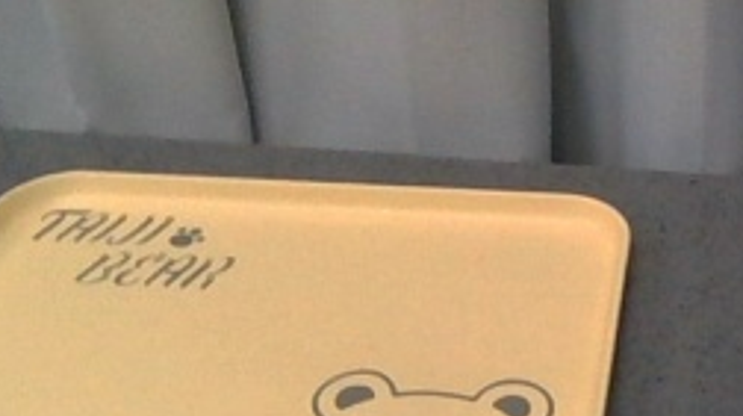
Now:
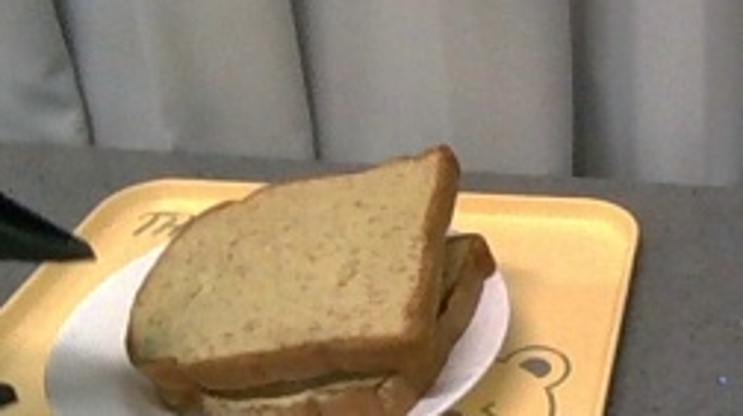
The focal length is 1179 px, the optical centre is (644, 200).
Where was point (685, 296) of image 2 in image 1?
[687, 313]
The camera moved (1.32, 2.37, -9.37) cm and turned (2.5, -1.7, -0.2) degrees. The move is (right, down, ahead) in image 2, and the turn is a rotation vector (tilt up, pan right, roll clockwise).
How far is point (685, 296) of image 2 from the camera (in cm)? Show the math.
Match in image 1: (687, 313)
Lens distortion: small
With the camera's turn undone = (687, 313) rotated by (-2.5, 1.7, 0.2) degrees = (722, 366)
Shift in y = 366 - 296 = 70 px
Pixels from centre = 366 - 200 = 166 px
Depth = (focal length × move down - pixels from centre × move ahead) / shift = (1179 × 2.37 - 166 × (-9.37)) / 70 = (2794.23 - (-1555.42)) / 70 = 4349.65 / 70 = 62.1 cm
